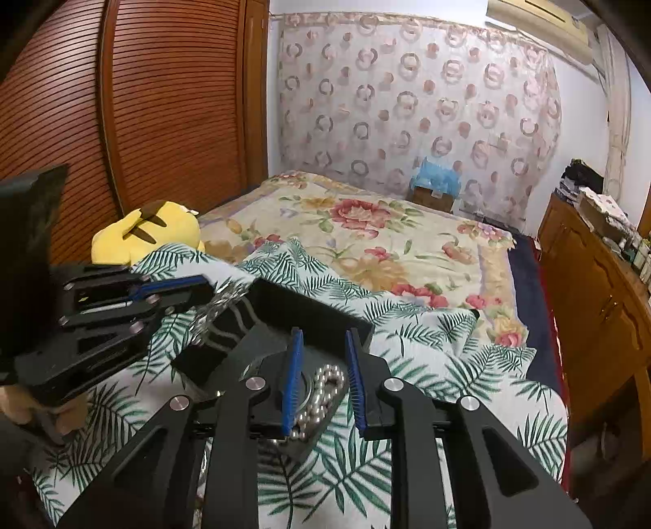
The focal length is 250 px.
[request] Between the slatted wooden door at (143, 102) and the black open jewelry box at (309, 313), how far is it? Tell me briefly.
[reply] ~37.7 inches
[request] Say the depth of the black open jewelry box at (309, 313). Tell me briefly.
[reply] About 9.3 inches.
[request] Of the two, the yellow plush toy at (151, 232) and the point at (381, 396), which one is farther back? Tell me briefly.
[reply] Looks like the yellow plush toy at (151, 232).
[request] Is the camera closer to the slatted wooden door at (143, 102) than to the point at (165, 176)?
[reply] yep
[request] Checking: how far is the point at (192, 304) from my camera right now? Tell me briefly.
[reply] 6.0 inches.
